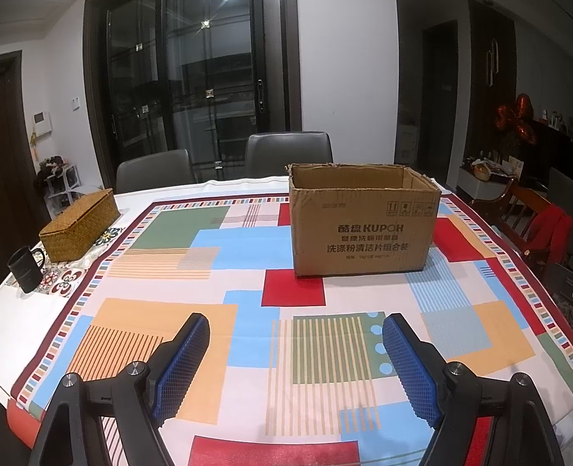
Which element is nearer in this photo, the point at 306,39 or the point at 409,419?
the point at 409,419

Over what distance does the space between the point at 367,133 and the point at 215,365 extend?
1.523 metres

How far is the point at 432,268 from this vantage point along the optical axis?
417 millimetres

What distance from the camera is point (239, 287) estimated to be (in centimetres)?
41.1

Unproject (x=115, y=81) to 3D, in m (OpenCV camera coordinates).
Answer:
(-1.314, -1.180, 1.402)

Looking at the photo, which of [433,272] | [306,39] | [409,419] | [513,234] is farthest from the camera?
[306,39]

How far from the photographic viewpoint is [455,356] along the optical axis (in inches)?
10.24

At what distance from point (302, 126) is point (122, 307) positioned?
1.385m

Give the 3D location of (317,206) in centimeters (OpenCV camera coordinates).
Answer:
(4.2, -3.7, 35.5)

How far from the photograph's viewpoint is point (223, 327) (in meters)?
0.340

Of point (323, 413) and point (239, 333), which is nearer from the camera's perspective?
point (323, 413)

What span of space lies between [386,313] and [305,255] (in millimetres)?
152

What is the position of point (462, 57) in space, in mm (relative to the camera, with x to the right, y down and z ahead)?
(1794, -1879, 1749)

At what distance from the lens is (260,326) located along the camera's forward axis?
0.341 metres

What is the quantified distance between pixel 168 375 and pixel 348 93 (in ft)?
5.204

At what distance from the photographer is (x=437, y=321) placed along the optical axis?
31.6 centimetres

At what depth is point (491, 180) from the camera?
1.840 meters

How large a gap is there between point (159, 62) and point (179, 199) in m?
1.313

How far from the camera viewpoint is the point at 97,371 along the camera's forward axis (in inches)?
10.14

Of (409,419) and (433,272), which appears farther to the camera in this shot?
(433,272)

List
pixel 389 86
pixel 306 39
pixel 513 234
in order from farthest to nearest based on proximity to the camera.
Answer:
pixel 389 86
pixel 306 39
pixel 513 234

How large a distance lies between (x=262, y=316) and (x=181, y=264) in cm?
21.3

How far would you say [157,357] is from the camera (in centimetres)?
7.7
